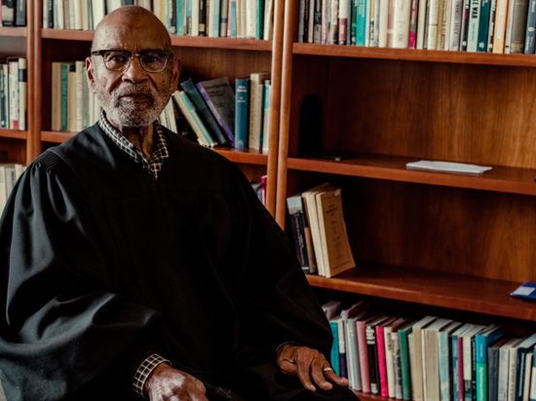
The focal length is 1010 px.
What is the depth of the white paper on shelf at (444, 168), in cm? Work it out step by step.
Endpoints: (406, 163), (488, 170)
True size ~ 25.9 cm
Size in pixels = sqrt((488 - 406)**2 + (170 - 163)**2) = 82 px
Depth = focal length * true size / size in pixels = 1010 * 25.9 / 82 = 319.0 cm
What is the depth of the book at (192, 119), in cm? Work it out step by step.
Endpoints: (175, 91), (211, 147)
True size ~ 23.4 cm
Size in pixels = sqrt((211 - 175)**2 + (147 - 91)**2) = 67 px
Depth = focal length * true size / size in pixels = 1010 * 23.4 / 67 = 352.7 cm
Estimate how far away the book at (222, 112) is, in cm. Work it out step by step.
Endpoints: (197, 82), (234, 145)
True size ~ 25.3 cm
Size in pixels = sqrt((234 - 197)**2 + (145 - 82)**2) = 73 px
Depth = focal length * true size / size in pixels = 1010 * 25.3 / 73 = 350.0 cm
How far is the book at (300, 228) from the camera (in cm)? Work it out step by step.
Endpoints: (293, 195), (307, 273)
True size ~ 26.4 cm
Size in pixels = sqrt((307 - 293)**2 + (273 - 195)**2) = 79 px
Depth = focal length * true size / size in pixels = 1010 * 26.4 / 79 = 337.5 cm
